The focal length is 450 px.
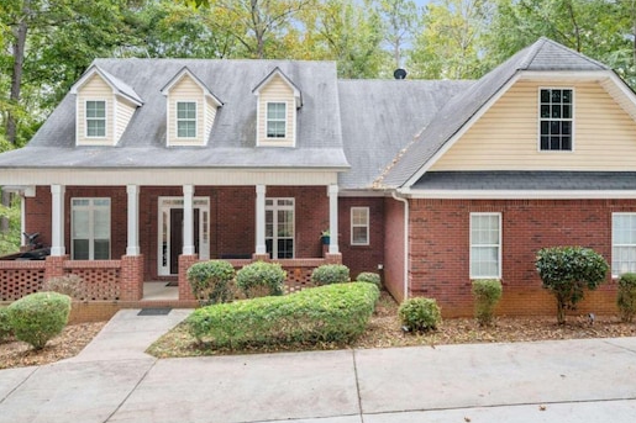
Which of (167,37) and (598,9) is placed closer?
(598,9)

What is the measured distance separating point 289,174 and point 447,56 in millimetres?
19685

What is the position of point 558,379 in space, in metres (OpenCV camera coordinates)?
(3.52, 2.45, 6.46)

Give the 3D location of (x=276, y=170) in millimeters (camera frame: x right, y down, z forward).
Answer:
(-1094, -1074, 11730)

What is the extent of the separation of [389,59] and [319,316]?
24.9 m

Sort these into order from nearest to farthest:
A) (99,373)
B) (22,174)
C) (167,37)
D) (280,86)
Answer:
(99,373) → (22,174) → (280,86) → (167,37)

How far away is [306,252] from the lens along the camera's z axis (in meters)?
14.4

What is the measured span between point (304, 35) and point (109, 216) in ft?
52.6

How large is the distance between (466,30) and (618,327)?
74.6 feet

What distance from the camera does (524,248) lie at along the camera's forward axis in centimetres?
1007

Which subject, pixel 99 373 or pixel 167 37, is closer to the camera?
pixel 99 373

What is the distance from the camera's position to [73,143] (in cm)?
1390

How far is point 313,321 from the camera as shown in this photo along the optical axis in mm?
8180

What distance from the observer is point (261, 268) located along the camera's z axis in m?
10.9

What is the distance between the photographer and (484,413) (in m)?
5.46

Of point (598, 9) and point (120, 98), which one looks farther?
point (598, 9)

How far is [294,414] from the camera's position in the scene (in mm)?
5586

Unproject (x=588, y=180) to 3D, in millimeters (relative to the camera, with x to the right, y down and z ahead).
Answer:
(6223, -709, 10020)

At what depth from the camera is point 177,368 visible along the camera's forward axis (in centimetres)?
747

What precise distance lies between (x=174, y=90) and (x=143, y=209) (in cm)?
382

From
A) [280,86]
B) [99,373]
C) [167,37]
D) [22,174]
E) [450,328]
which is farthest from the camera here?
[167,37]

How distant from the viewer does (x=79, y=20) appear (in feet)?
65.6

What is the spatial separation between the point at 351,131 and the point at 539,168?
6771 millimetres
